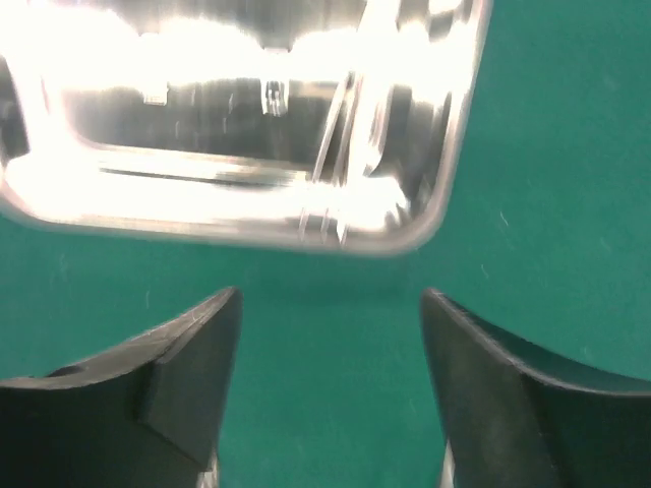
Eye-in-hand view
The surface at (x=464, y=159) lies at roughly 22 cm from the camera.
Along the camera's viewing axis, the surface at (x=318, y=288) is 25 cm out.
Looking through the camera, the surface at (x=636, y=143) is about 21 cm away.
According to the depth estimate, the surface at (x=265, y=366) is 27 cm from the camera.
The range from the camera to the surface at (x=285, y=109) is 21 cm.
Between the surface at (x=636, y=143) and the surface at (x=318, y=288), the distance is 19 cm.
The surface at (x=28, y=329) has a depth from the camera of 26 cm.
